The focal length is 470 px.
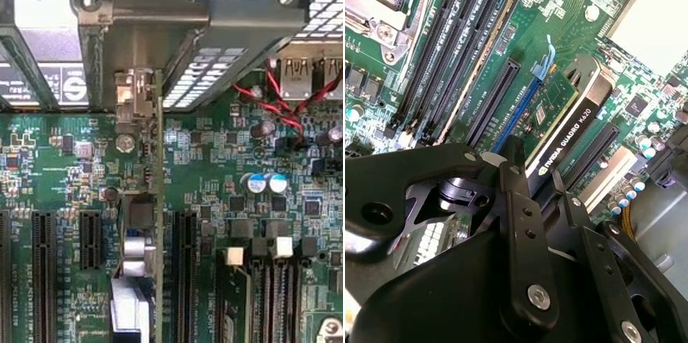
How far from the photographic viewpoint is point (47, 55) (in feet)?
0.408

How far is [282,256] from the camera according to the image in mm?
198

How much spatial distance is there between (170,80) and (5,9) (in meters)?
0.064

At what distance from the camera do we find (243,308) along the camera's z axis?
0.200m

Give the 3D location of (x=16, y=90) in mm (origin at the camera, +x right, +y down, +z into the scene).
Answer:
(-55, -29, 164)

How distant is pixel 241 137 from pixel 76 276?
94 millimetres

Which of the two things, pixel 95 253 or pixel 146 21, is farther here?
pixel 95 253

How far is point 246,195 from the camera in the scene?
212 millimetres

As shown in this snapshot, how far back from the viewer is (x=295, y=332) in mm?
212

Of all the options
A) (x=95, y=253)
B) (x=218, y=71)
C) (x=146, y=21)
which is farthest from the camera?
(x=95, y=253)

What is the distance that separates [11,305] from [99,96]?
0.098 metres

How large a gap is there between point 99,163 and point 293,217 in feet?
0.289

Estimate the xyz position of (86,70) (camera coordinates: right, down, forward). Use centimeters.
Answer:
(-2.5, -3.0, 14.0)

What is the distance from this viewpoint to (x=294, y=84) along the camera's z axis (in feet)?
0.661

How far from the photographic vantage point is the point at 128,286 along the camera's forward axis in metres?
0.149

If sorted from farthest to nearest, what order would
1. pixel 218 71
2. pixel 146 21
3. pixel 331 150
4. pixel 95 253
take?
pixel 331 150, pixel 95 253, pixel 218 71, pixel 146 21

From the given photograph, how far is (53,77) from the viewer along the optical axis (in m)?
0.148

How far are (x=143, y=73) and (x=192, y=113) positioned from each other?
2.82 inches

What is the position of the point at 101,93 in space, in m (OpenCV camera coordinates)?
(-0.025, -0.028, 0.171)

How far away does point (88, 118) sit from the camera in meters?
0.203

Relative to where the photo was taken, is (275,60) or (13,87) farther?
(275,60)

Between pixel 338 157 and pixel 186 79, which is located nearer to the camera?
pixel 186 79

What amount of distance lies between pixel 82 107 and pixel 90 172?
28 mm
